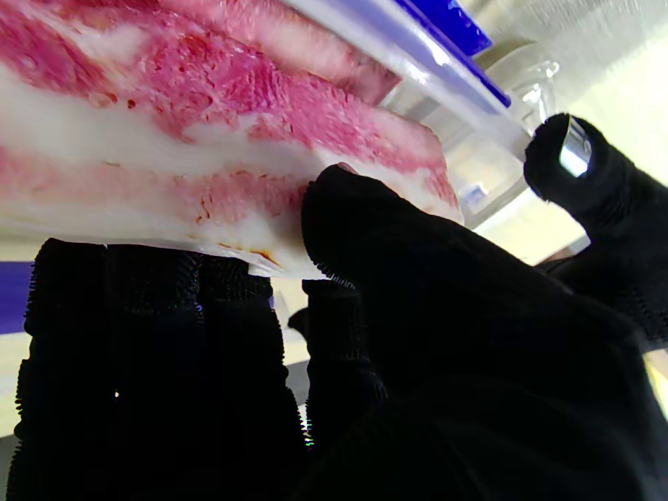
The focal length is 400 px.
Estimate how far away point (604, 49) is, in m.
0.217
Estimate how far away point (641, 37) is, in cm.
22.1
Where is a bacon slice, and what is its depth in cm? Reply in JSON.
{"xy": [55, 112], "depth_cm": 7.9}
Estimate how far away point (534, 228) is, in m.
0.476
